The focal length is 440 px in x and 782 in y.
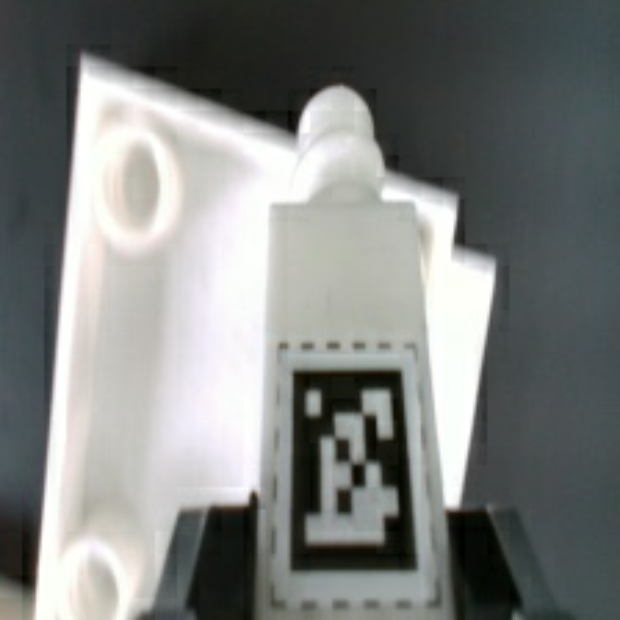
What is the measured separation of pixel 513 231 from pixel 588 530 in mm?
100

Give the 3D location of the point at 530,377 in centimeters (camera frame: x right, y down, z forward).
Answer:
(11.0, 2.1, 22.5)

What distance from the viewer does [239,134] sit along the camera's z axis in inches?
8.41

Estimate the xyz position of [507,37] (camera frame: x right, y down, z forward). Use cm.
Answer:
(9.3, -7.3, 21.2)

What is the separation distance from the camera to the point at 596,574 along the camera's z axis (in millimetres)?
233

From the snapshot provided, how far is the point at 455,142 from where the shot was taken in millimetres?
215

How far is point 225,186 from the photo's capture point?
216 mm

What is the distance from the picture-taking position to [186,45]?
21.2 centimetres

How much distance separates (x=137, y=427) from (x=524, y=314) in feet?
0.655

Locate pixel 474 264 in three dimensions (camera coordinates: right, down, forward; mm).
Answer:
(80, -12, 220)

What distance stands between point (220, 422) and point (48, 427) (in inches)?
3.44

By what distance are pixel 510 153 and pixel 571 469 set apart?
0.323ft

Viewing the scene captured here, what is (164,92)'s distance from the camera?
0.213m

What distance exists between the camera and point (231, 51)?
21.2cm

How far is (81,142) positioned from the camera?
202mm

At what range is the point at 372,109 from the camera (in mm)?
214

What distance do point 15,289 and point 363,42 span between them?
7.32 inches

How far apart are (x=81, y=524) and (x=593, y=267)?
0.268m
